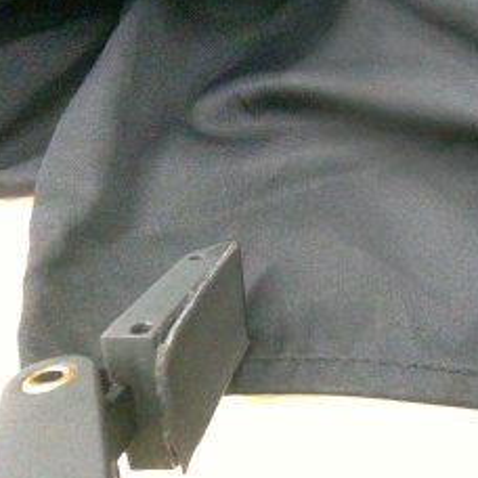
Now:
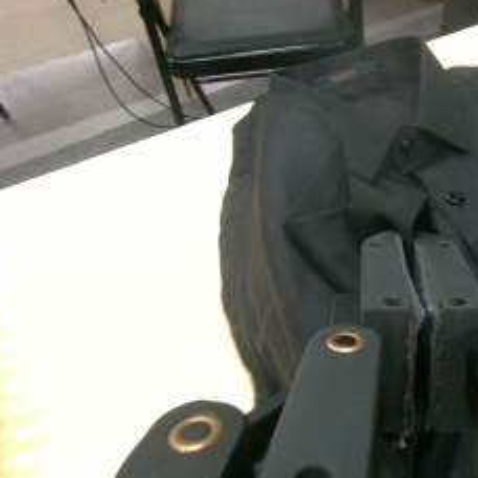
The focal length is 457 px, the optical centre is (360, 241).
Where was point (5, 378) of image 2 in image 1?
out of view
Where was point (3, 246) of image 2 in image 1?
out of view
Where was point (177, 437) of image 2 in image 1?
on the gripper
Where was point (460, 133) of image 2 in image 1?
out of view
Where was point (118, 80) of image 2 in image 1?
out of view
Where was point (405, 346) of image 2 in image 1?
on the gripper
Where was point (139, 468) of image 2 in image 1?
on the gripper
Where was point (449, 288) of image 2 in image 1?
on the gripper
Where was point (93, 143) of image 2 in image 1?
out of view
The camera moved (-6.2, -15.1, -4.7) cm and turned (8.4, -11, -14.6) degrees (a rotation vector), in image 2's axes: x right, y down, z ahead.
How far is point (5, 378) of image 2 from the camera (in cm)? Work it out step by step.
Same point in image 1: out of view, so can't triangulate
Depth ~ 24.6 cm
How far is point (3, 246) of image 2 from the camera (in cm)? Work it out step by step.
Same point in image 1: out of view, so can't triangulate
Depth ~ 30.5 cm
